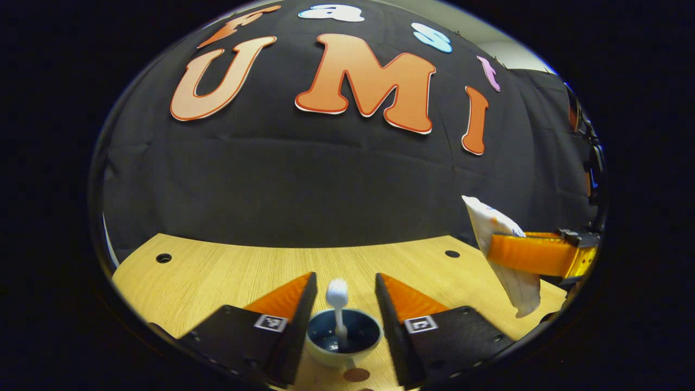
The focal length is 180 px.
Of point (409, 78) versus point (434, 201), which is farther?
point (434, 201)

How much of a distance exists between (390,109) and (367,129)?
0.09 m

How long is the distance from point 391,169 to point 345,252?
29.6 centimetres

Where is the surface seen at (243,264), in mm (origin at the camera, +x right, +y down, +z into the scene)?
(-253, 177, 341)

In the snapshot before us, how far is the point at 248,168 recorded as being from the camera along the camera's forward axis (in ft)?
1.17

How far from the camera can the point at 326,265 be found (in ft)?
1.34

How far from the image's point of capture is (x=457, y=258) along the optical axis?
1.524ft

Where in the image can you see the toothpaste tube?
(518, 288)

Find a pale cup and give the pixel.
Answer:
(343,347)

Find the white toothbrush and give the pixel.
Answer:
(337, 304)

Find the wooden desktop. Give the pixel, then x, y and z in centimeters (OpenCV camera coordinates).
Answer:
(217, 277), at (-28.5, 19.1, 26.5)

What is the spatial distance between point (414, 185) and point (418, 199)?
0.06 metres

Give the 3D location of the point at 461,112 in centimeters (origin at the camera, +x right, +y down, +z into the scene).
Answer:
(38.9, -34.1, 42.4)

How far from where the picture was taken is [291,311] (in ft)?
0.27

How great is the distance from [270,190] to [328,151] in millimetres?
177

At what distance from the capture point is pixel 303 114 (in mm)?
341

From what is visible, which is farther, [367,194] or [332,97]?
[367,194]

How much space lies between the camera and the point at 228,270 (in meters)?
0.30

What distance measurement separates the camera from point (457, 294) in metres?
0.29

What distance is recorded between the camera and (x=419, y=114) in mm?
397
